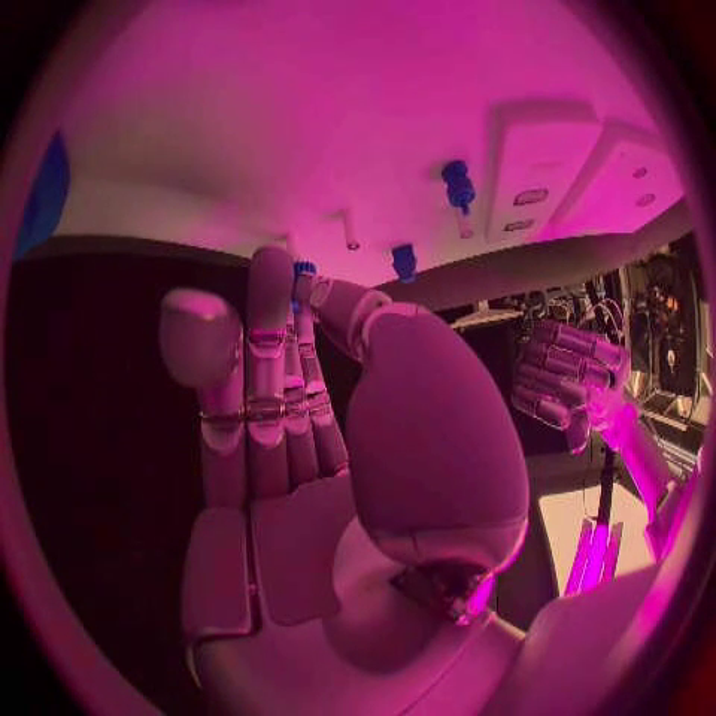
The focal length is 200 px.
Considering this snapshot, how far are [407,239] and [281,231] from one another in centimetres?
9.6

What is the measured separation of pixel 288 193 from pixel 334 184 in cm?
2.3

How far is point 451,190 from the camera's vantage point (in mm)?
77

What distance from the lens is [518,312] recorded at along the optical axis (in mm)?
1142

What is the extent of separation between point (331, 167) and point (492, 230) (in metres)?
0.128

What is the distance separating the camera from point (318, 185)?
82mm

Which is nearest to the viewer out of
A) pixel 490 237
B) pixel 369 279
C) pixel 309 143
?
pixel 309 143

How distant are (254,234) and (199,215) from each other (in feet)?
0.121

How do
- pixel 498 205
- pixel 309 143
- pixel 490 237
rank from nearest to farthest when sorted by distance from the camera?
pixel 309 143, pixel 498 205, pixel 490 237

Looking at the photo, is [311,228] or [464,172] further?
[311,228]

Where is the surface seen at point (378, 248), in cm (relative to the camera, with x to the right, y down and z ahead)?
(2.1, -7.2, 15.7)

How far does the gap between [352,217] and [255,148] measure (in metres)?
0.068

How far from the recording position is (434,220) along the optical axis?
4.78 inches

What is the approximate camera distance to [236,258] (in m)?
0.127

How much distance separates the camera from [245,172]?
6.3 cm

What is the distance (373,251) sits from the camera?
16.2 cm

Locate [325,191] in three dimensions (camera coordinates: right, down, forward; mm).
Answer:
(-13, -66, 87)

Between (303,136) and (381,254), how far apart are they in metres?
0.123

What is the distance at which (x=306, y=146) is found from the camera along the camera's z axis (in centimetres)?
6.0

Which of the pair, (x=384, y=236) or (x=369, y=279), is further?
(x=369, y=279)

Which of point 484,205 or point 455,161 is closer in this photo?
point 455,161

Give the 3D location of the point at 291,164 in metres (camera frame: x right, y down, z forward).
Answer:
(-0.025, -0.064, 0.067)

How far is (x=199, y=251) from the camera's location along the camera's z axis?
0.339 feet
